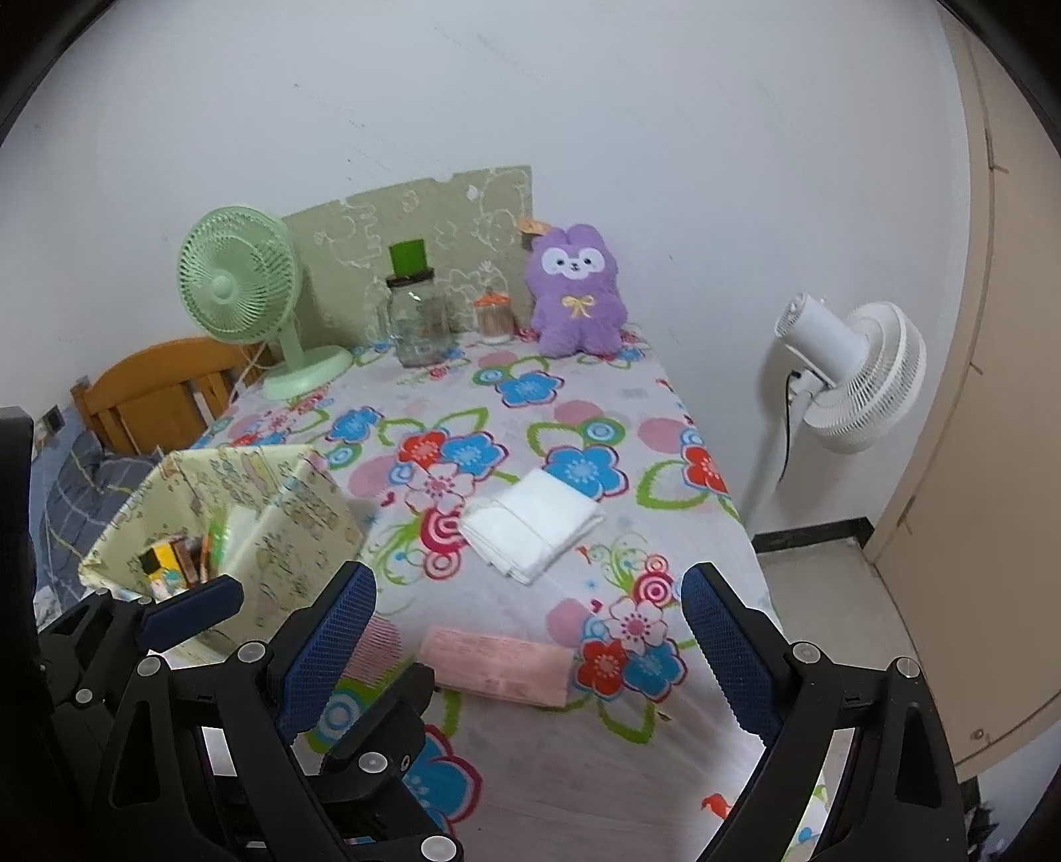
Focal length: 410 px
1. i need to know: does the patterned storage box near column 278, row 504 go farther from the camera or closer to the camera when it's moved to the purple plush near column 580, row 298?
farther
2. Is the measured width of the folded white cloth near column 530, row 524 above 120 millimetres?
nope
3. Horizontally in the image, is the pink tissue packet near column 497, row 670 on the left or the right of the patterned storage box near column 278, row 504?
right
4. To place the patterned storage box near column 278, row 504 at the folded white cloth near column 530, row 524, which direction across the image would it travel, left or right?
right
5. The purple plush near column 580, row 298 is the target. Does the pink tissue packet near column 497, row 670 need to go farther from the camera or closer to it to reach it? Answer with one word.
farther
